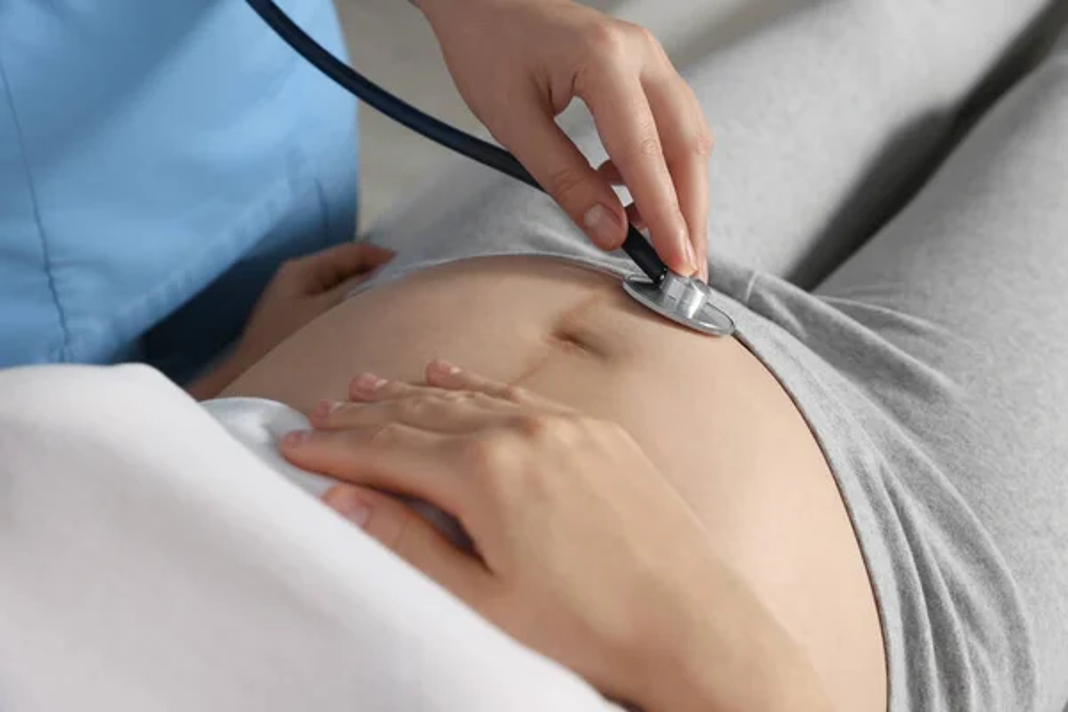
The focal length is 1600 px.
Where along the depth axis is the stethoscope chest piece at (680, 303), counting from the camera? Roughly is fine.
60cm, roughly.

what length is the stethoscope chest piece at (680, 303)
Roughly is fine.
4cm or so.

